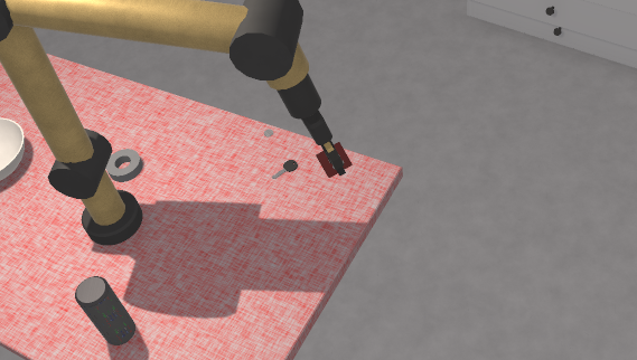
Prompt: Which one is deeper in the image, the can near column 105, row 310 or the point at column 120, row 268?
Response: Checking the point at column 120, row 268 against the can near column 105, row 310, the farther from the camera turns out to be the point at column 120, row 268.

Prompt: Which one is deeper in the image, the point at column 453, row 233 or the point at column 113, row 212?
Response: Checking the point at column 113, row 212 against the point at column 453, row 233, the farther from the camera turns out to be the point at column 453, row 233.

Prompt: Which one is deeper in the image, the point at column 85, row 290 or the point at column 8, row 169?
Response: Checking the point at column 8, row 169 against the point at column 85, row 290, the farther from the camera turns out to be the point at column 8, row 169.

